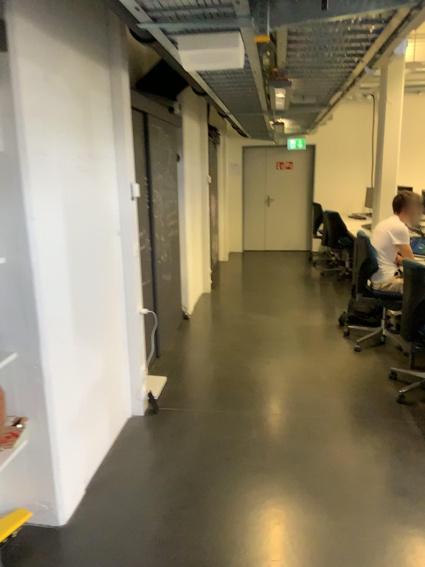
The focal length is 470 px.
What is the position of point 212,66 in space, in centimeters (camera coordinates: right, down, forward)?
(0, -99, 222)

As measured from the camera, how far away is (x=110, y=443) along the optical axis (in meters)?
2.78

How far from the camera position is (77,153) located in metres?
2.27

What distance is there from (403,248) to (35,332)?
3.15m

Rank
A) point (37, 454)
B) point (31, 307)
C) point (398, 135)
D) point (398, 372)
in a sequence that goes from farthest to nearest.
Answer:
point (398, 135)
point (398, 372)
point (37, 454)
point (31, 307)

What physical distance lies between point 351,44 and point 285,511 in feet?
7.30

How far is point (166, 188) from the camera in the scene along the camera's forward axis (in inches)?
160

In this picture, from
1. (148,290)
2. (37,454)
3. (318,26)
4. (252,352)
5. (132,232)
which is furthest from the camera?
(252,352)

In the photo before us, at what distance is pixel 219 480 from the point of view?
2.47m

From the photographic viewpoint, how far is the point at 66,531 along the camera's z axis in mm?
2145

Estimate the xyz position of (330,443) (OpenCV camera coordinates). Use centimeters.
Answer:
(69, 97, 278)

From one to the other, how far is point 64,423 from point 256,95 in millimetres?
2459

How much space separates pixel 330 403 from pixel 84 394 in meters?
1.71

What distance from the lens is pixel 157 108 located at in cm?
380

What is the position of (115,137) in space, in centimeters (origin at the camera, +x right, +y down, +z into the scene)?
(-57, -82, 277)

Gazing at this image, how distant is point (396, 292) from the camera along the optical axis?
160 inches

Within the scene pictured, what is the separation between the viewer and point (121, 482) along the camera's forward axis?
247cm

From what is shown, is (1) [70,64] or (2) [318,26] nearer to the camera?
(2) [318,26]

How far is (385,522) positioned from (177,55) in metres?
2.26

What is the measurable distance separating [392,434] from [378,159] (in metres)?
2.90

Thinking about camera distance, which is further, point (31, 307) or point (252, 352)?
point (252, 352)

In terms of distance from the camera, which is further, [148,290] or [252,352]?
[252,352]

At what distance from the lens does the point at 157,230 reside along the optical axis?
3.93m
